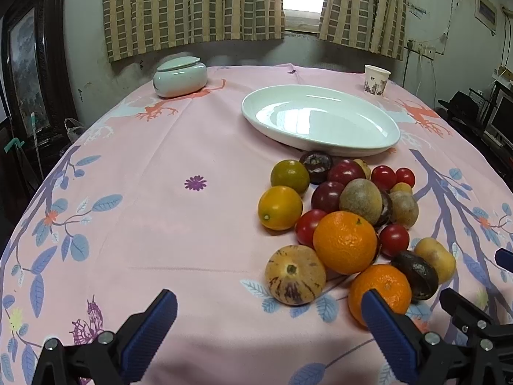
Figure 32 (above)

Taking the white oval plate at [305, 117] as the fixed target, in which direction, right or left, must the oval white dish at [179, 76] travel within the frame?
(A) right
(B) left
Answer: A
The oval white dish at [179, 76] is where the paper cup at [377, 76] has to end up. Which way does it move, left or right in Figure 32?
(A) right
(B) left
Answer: B
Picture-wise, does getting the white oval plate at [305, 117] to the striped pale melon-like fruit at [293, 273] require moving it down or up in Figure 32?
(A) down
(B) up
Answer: A
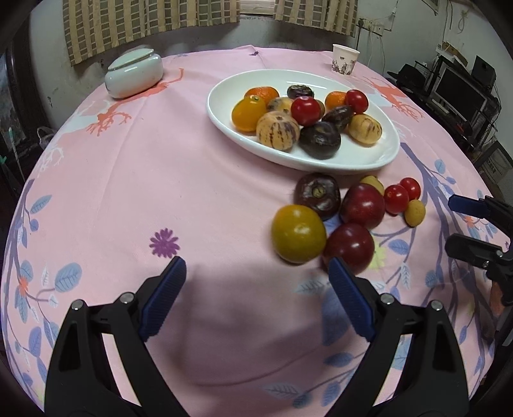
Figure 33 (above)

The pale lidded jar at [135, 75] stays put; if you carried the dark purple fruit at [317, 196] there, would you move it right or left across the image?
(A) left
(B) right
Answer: A
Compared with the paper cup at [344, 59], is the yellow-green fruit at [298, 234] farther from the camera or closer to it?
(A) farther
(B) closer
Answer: B
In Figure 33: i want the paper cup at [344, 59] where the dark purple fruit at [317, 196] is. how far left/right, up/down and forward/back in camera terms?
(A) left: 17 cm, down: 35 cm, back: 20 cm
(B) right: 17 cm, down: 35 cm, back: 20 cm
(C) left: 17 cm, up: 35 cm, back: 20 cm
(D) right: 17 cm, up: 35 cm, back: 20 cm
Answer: A
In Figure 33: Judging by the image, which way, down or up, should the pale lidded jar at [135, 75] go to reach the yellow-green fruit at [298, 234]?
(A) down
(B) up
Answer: A
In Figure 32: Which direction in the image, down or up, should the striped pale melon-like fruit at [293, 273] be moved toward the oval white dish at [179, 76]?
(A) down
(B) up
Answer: B
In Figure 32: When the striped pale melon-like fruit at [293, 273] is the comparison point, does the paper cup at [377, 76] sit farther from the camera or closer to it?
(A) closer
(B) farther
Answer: B
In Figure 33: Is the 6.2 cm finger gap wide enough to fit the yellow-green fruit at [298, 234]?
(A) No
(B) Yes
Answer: B
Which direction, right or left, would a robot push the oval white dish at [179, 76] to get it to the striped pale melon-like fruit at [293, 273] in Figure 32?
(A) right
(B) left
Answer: A
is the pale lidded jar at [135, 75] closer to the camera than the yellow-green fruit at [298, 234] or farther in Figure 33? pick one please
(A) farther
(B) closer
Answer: A
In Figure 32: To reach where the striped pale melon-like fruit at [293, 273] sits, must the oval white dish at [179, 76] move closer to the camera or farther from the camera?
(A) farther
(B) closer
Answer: B
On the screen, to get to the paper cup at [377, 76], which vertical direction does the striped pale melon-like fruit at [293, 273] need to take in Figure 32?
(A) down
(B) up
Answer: B
